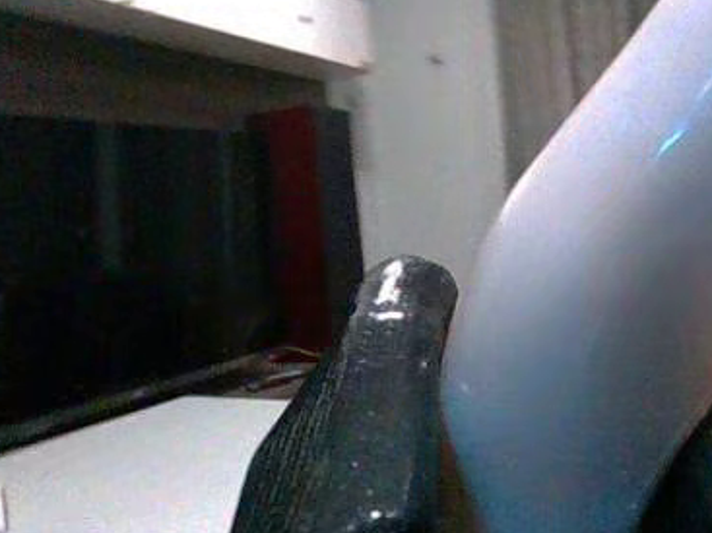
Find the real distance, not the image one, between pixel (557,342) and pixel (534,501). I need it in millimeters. Around 14 mm.
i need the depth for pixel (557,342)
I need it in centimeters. Around 6.0 cm.
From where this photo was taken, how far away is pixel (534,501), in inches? Around 2.5 in.
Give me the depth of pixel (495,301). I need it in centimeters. Around 6.4 cm.
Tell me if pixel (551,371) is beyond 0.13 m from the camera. No.
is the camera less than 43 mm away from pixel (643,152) No.
